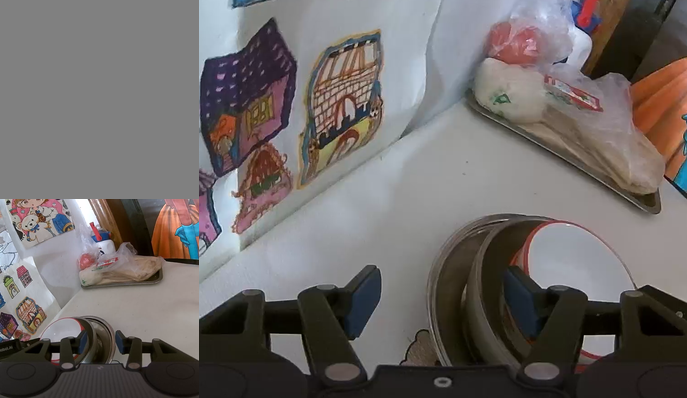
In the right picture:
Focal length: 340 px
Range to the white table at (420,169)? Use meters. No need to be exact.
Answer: 0.31 meters.
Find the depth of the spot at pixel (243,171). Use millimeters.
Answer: I'd estimate 159 millimeters.
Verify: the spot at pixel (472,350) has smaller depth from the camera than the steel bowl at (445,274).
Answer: Yes.
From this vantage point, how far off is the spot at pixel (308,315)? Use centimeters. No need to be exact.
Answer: Depth: 8 centimeters.
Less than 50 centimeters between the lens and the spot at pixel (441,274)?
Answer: Yes.
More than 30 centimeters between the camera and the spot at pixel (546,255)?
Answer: No.
